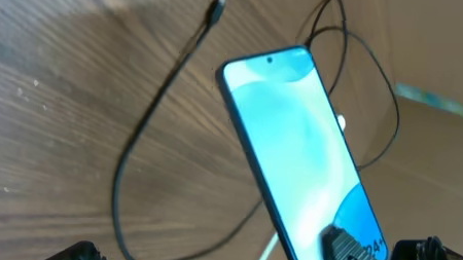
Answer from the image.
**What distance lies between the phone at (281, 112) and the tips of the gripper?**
11.9 centimeters

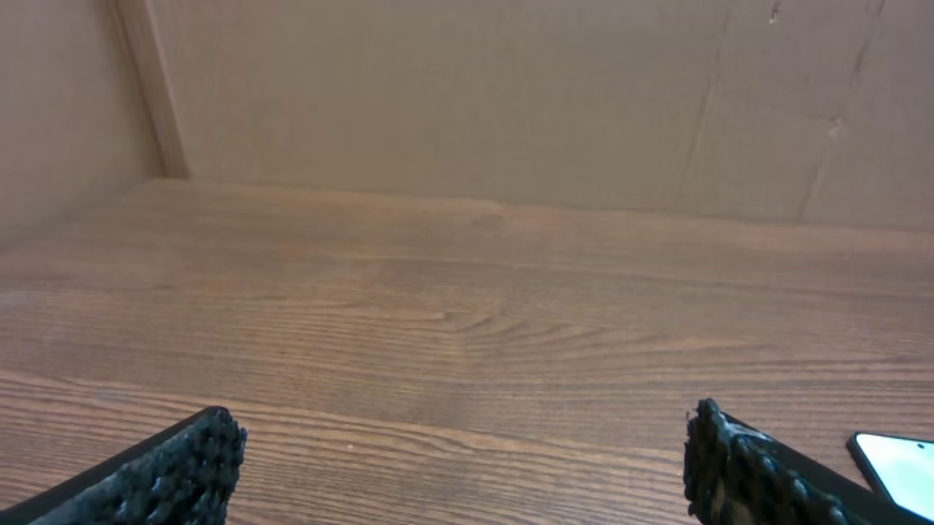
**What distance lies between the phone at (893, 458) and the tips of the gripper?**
32.2 centimeters

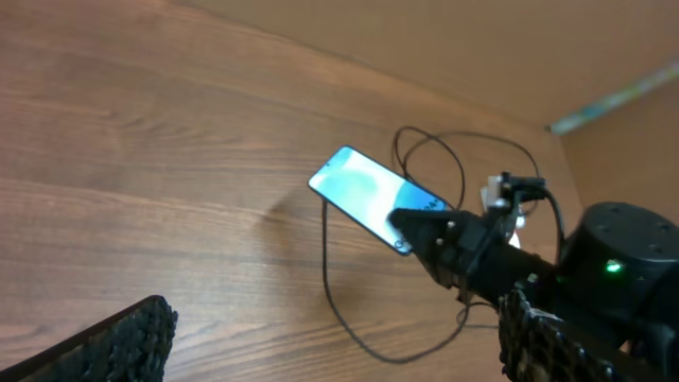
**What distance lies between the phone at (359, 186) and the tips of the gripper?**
31.7 centimeters

